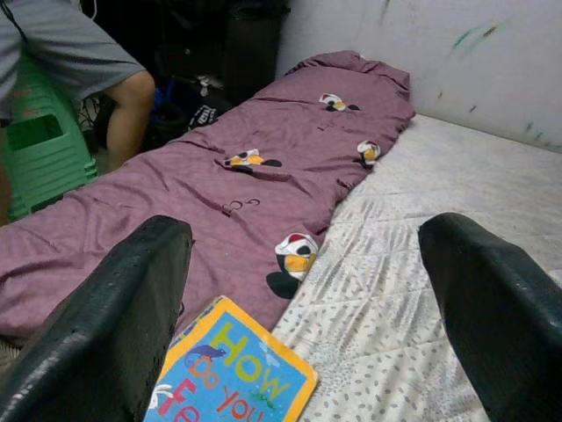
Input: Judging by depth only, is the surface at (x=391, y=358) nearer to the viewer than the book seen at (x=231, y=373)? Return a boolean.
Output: false
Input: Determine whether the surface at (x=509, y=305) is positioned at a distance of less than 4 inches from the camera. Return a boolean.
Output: true
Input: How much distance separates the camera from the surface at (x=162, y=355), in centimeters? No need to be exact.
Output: 8 centimeters
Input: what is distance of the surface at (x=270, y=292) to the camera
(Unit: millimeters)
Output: 523 millimeters
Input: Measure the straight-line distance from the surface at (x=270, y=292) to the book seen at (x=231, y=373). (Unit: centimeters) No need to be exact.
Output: 14 centimeters
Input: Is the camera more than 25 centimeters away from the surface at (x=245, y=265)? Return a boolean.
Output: true
